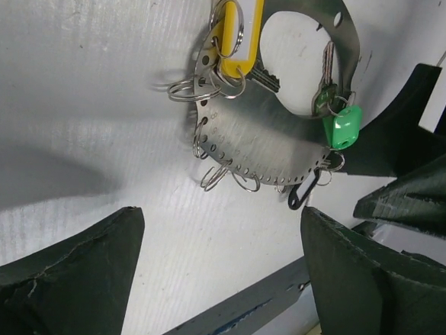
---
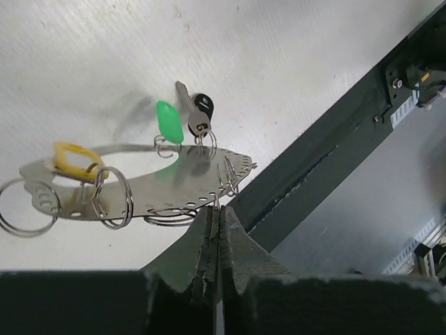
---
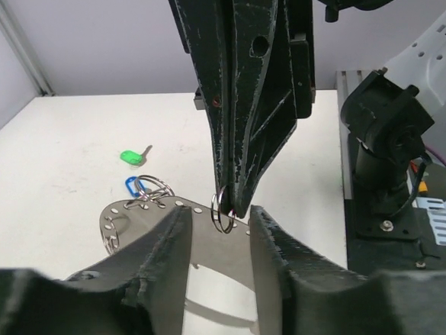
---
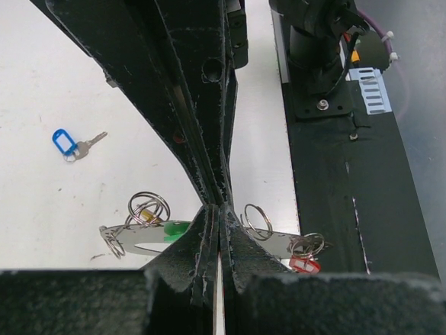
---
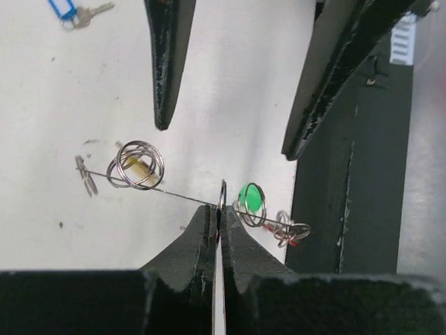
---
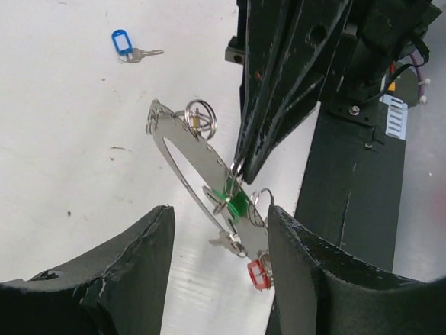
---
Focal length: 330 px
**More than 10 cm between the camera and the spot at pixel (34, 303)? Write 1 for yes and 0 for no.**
0

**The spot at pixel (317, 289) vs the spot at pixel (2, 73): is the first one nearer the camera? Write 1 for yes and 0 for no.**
1

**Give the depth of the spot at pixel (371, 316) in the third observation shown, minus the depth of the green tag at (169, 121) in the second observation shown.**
-26.8 cm.

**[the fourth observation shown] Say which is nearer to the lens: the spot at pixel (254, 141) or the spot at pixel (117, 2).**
The spot at pixel (117, 2).

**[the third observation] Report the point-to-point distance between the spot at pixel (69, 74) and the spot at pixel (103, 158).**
35.4 cm.

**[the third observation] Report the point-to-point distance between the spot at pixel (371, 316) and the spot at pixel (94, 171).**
58.2 cm.

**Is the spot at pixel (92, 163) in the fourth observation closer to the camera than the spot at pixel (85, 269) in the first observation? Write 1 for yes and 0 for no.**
0

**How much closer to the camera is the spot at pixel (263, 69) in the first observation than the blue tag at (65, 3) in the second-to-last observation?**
20.3 cm.

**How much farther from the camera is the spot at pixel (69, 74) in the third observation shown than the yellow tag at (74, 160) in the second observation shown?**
53.4 cm.

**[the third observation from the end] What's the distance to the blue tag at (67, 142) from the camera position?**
44.8 cm.

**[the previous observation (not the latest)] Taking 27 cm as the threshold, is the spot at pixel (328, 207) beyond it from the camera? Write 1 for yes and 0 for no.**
1

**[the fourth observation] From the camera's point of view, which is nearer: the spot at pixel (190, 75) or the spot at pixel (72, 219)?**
The spot at pixel (190, 75).

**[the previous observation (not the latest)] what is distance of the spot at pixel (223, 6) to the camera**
40.0 cm.

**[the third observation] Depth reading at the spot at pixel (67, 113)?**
73.1 cm.

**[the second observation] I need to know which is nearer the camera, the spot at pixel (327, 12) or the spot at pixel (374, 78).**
The spot at pixel (327, 12).

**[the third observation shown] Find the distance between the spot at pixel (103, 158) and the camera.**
59.1 cm.

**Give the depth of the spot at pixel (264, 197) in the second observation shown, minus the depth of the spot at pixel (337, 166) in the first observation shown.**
13.5 cm.

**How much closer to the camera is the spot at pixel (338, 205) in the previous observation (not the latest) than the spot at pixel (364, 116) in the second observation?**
9.8 cm.

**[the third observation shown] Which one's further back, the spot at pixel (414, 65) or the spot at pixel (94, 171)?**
The spot at pixel (94, 171).

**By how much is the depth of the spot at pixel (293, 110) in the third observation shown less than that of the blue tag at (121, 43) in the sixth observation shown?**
27.3 cm.

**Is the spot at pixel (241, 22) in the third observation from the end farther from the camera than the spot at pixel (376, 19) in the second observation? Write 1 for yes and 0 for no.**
0

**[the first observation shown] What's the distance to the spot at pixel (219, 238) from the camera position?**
24.7 cm.

